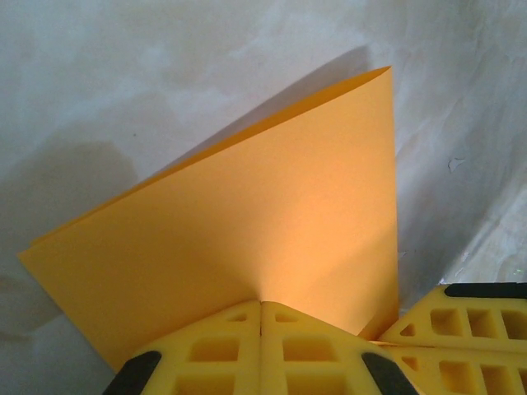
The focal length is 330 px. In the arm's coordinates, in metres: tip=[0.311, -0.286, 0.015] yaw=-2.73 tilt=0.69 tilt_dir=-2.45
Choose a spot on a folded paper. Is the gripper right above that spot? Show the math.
Folded paper: pixel (246, 230)
Where the gripper would land: (260, 318)
Offset right in the picture ≈ -0.005 m
Offset up in the picture ≈ 0.028 m
Picture right, in the arm's axes = (cos(yaw), sin(yaw)) = (cos(-2.73), sin(-2.73)) = (-0.916, -0.400)
Picture up, in the arm's axes = (-sin(yaw), cos(yaw)) = (0.400, -0.916)
Move = offset right × picture right + offset up × picture up = -0.005 × (-0.916, -0.400) + 0.028 × (0.400, -0.916) = (0.016, -0.024) m
Target = tip + move = (0.311, -0.286) + (0.016, -0.024) = (0.327, -0.310) m
Distance to move = √(0.016² + (-0.024)²) = 0.029 m
Lined up (within 0.02 m)? 0.029 ≥ 0.02, so no
